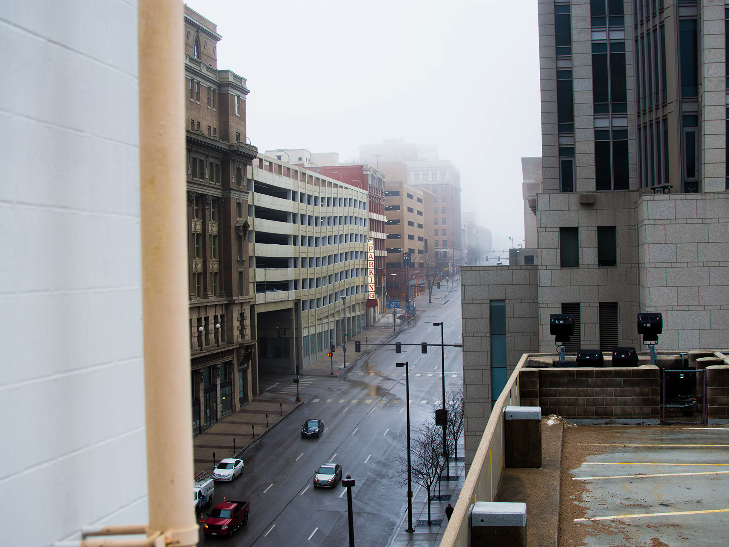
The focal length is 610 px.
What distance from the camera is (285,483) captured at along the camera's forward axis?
1528 inches

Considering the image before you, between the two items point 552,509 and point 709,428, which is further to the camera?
point 709,428

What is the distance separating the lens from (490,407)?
3123cm

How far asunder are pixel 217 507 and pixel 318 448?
14109 mm

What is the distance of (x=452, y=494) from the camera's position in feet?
127

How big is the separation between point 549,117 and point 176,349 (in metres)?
30.3

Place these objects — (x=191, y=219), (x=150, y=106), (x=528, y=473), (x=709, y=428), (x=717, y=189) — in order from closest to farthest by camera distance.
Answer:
1. (x=150, y=106)
2. (x=528, y=473)
3. (x=709, y=428)
4. (x=717, y=189)
5. (x=191, y=219)

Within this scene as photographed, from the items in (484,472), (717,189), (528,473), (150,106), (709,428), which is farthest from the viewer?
(717,189)

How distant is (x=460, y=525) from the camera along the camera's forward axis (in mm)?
7159

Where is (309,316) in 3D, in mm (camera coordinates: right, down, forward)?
(-6944, 5362, 76870)

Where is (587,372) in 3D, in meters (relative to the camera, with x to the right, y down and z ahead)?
(5.81, 2.58, 15.73)

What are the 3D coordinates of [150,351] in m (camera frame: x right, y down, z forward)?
(-1.30, 0.47, 3.70)

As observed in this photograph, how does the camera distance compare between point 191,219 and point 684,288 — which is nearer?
point 684,288

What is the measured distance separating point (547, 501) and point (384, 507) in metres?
26.4

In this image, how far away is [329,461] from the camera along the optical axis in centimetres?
4236

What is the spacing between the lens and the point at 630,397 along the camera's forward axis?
15.9 m

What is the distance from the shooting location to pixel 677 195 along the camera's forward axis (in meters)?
24.8

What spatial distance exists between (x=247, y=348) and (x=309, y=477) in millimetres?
21493

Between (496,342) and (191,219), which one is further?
(191,219)

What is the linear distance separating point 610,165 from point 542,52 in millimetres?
6781

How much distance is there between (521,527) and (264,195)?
59859mm

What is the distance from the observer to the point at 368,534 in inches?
1232

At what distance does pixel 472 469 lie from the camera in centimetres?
867
